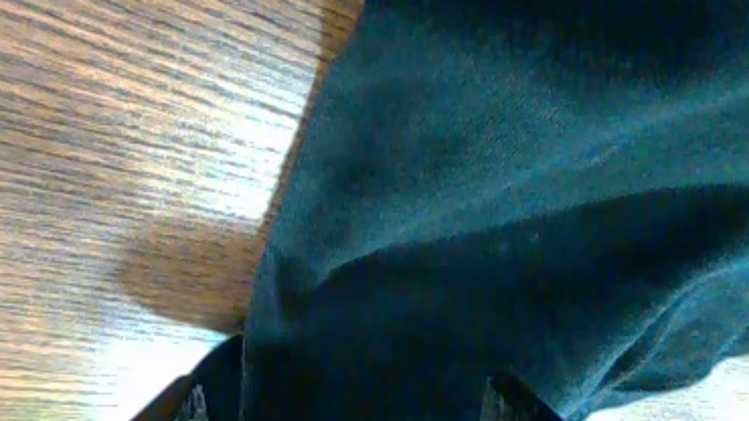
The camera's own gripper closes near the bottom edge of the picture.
Question: Could you tell me how far to the left or right the black cloth located at [614, 114] is from the fingers in inches?
Answer: right: 1.6

Question: Along the direction of approach, how far does the black cloth located at [614, 114] lie ahead of the tips in inches? Number only.
Answer: 0.8

Question: In this wrist-cam shot, should you move up or down to point straight at the black cloth located at [614, 114]?
Answer: up

